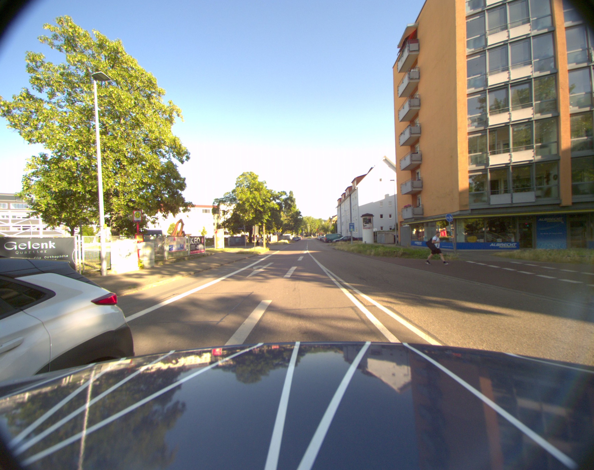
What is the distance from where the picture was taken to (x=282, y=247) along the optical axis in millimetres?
34057

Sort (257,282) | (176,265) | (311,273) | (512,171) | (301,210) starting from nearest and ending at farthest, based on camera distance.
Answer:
(257,282)
(311,273)
(176,265)
(512,171)
(301,210)

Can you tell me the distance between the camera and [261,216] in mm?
25773

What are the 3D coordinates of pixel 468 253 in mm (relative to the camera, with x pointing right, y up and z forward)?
(12695, -1199, 15543)

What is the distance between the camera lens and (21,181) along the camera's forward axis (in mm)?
10720

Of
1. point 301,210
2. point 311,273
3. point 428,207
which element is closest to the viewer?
point 311,273

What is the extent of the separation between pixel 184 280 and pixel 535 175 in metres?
23.4

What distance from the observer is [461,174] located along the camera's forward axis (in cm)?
1514

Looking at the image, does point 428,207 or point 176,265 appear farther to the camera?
point 428,207

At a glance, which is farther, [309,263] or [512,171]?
[512,171]

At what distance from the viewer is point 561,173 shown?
13.1m

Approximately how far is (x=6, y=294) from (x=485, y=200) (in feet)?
71.3

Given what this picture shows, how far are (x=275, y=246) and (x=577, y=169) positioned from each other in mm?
31414

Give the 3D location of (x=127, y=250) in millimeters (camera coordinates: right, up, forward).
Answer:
(-8280, -635, 10099)

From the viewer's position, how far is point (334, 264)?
39.9ft

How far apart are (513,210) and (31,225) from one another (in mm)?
109033

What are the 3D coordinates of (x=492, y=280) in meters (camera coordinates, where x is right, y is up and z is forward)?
(7.10, -1.58, 7.63)

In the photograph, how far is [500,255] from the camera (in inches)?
522

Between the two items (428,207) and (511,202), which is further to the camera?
(428,207)

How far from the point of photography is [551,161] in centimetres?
1335

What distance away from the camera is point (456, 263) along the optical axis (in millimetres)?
11519

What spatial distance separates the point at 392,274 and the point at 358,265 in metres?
2.83

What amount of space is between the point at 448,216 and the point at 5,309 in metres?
18.6
